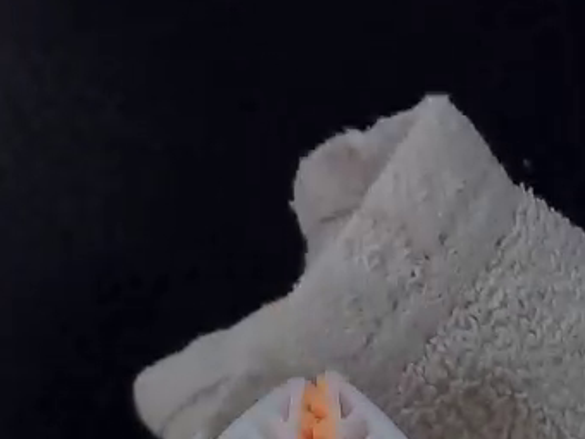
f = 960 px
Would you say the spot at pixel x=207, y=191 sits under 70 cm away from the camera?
Yep

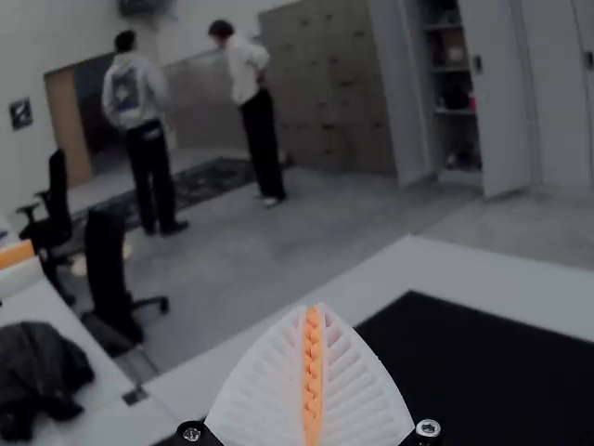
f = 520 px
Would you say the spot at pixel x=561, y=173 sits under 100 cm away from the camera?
Nope

